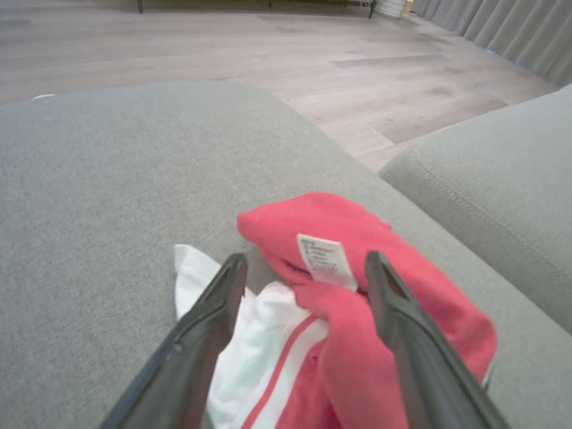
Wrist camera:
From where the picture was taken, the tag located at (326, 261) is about 14.1 centimeters away.
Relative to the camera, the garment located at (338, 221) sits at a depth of 15.6 centimeters.
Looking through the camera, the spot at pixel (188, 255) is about 18.1 centimeters away.
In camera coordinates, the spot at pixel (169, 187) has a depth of 24.2 centimeters.
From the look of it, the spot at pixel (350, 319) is 11.3 centimeters from the camera.
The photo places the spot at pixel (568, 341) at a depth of 21.1 centimeters.
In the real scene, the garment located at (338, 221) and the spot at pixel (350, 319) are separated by 5.8 centimeters, point to point.
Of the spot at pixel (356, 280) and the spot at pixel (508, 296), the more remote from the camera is the spot at pixel (508, 296).
